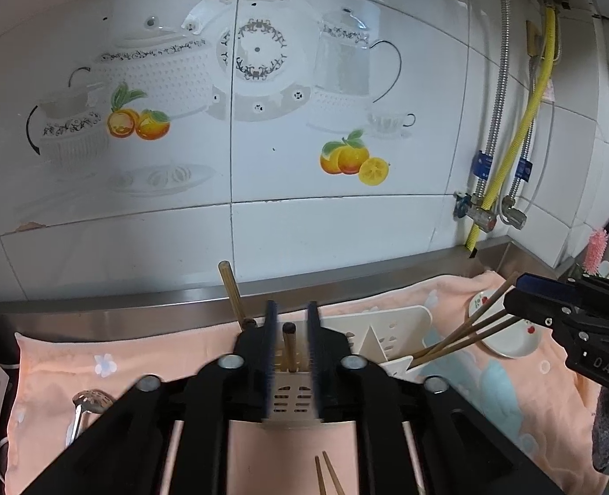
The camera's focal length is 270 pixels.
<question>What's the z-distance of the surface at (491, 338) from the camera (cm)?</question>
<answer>The depth is 40.4cm.</answer>
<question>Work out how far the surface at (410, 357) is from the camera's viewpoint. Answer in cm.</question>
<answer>Somewhere near 22.6cm.</answer>
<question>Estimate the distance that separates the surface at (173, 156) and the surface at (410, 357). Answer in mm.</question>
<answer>I get 298mm.</answer>
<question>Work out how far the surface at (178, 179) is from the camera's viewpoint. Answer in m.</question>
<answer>Somewhere near 0.247m.</answer>
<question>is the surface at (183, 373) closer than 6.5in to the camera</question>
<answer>nope</answer>
